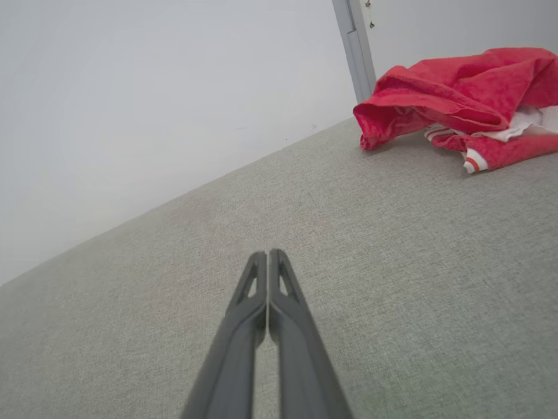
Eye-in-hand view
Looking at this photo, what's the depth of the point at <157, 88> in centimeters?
Approx. 55.3 cm.
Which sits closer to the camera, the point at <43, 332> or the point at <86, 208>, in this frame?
The point at <43, 332>.
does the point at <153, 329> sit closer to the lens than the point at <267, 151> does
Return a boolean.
True
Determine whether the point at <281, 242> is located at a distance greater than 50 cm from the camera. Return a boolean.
False
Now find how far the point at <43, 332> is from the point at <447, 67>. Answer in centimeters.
Approx. 51.8 cm.
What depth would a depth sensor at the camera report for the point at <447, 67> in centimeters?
Approx. 28.8 cm.
